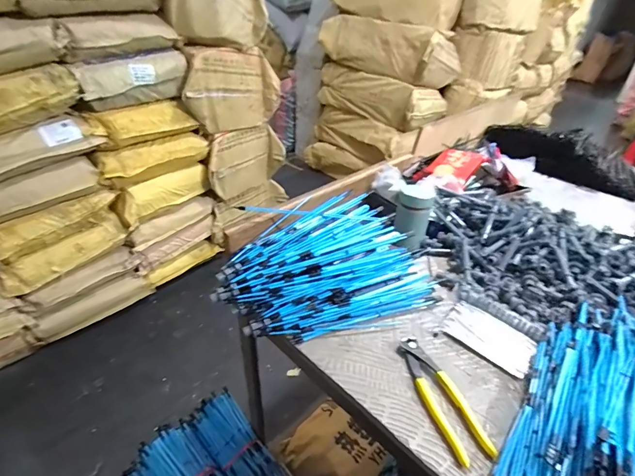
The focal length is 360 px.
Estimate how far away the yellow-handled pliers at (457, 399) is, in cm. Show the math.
Edges: (415, 338), (492, 460)
True size across the line of sight ≈ 18.5 cm
Size in the image = √((492 − 415)² + (460 − 338)²) = 144 px
Distance from the camera = focal length × true size ÷ size in the image = 360 × 18.5 ÷ 144 = 46.2 cm
